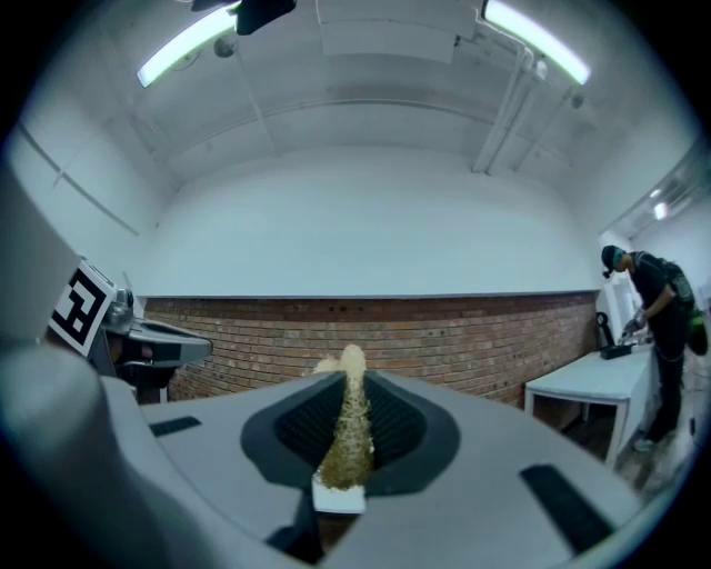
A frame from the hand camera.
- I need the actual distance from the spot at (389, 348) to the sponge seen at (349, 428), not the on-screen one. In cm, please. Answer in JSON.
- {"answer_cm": 96.9}
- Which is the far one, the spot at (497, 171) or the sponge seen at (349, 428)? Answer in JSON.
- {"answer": "spot at (497, 171)"}
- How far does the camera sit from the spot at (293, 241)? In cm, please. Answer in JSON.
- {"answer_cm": 109.0}
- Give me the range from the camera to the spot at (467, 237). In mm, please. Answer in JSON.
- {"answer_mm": 1088}
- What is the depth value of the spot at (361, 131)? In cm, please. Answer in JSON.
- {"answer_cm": 133.8}
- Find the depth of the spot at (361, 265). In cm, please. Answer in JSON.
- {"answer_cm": 102.5}
